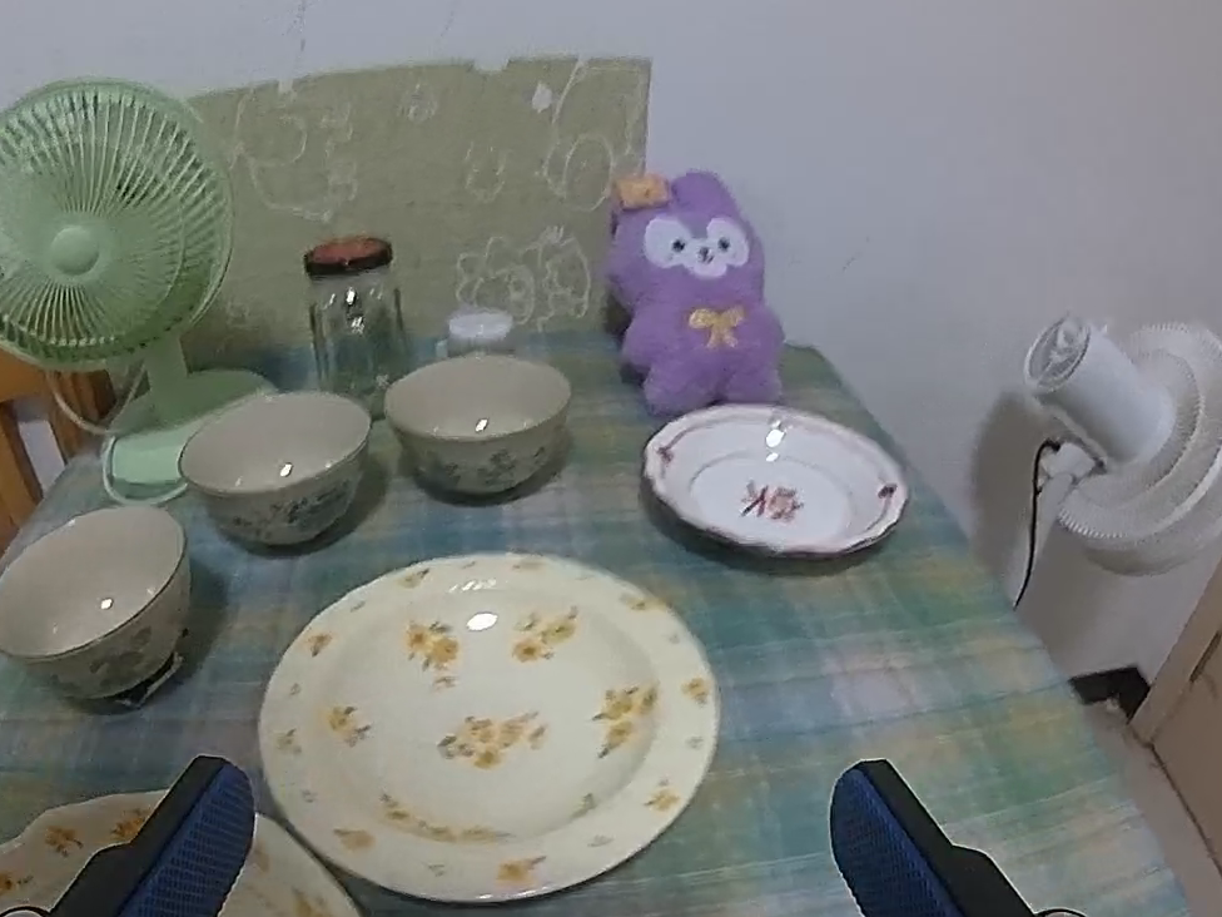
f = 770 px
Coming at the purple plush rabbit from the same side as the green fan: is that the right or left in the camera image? Left
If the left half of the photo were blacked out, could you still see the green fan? No
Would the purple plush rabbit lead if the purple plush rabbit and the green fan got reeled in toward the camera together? No
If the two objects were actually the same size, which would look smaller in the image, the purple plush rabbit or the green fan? The purple plush rabbit
